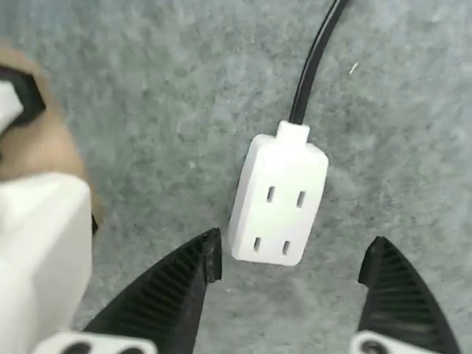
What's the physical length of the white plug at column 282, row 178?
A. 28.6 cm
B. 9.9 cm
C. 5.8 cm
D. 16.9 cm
C.
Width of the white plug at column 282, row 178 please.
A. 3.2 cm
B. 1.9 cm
A.
